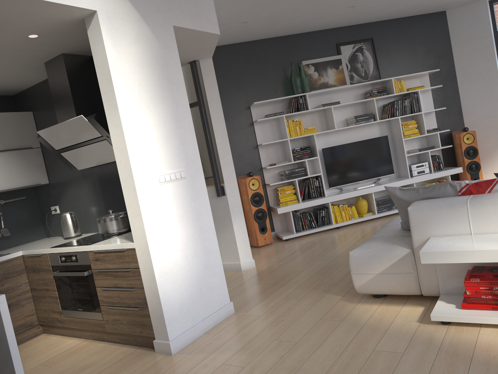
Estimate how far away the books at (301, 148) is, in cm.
649.2
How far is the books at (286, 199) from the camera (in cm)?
650.3
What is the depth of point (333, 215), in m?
6.462
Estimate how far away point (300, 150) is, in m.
6.506
